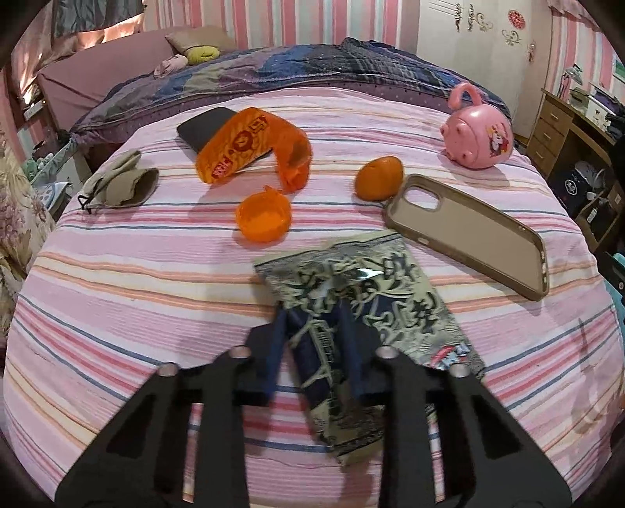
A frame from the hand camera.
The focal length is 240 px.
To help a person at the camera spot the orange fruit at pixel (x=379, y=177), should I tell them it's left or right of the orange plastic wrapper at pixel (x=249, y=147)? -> Right
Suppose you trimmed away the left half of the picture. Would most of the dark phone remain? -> No
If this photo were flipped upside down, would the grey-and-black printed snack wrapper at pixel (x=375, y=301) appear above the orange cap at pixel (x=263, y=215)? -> Yes
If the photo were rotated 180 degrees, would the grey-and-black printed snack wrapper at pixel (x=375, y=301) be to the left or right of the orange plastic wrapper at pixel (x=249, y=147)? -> Left
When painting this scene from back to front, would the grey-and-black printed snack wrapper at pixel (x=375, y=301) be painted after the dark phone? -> Yes
